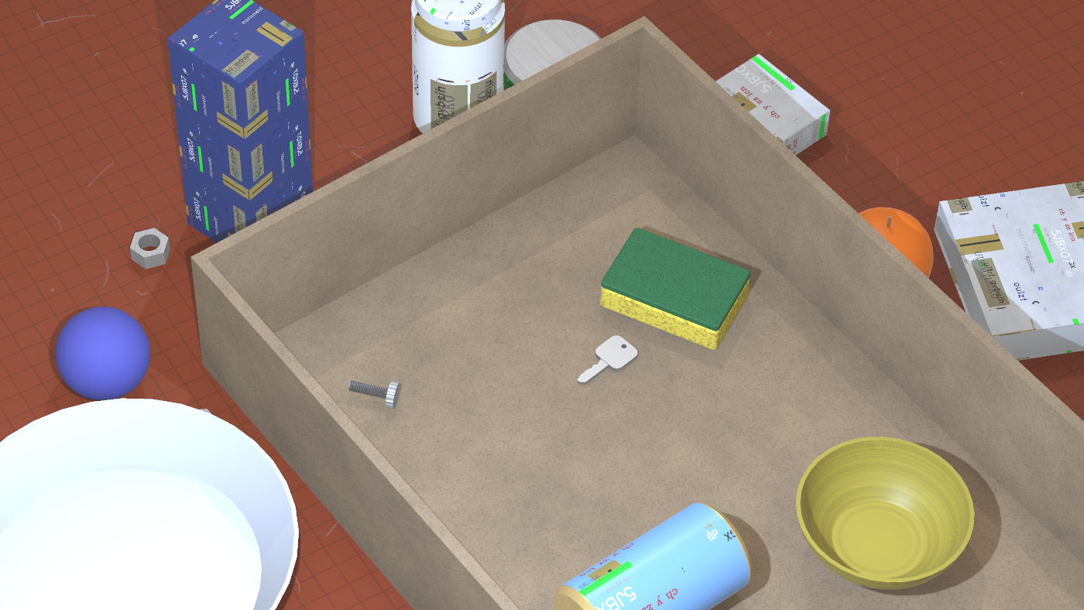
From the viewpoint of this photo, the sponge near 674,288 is 6.9 feet away.
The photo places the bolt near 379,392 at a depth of 6.7 feet.
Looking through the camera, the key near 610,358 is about 6.8 feet away.
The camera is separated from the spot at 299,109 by 6.8 feet.
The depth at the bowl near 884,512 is 6.6 feet.
